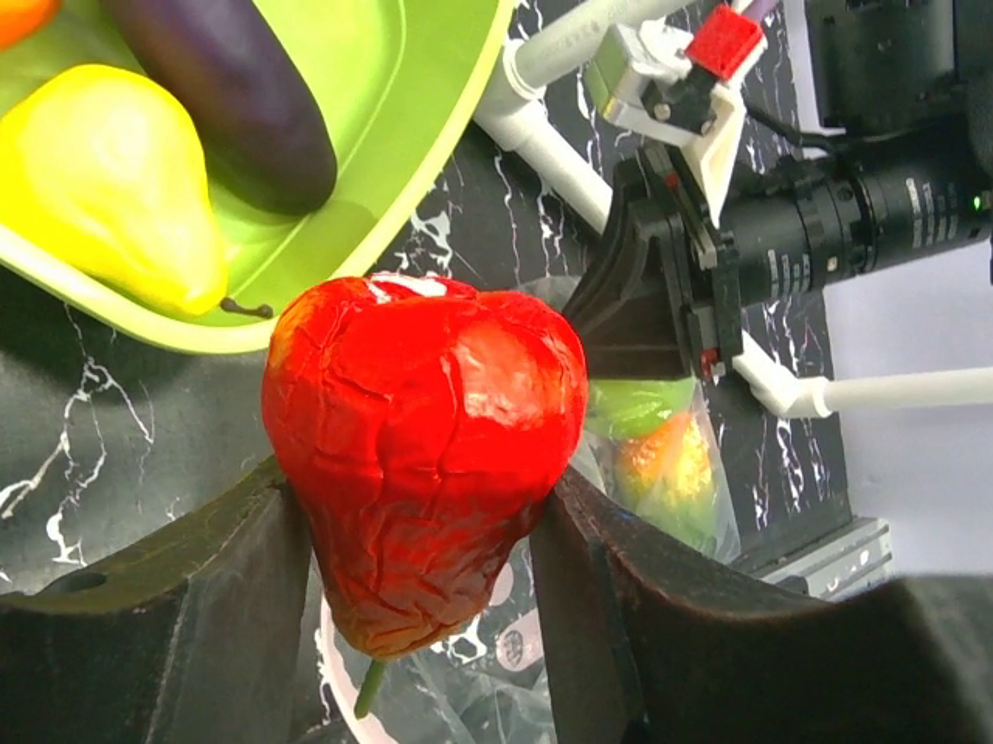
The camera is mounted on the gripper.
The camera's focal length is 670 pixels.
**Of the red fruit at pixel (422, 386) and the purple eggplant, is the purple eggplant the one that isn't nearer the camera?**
Yes.

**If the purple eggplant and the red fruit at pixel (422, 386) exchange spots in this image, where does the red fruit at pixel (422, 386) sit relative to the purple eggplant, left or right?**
Left.

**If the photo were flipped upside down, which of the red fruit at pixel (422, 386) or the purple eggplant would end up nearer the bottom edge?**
The purple eggplant.

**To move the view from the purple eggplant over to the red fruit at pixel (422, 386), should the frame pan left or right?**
Right.

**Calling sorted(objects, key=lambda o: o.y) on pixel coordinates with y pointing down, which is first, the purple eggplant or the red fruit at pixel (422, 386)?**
The purple eggplant.

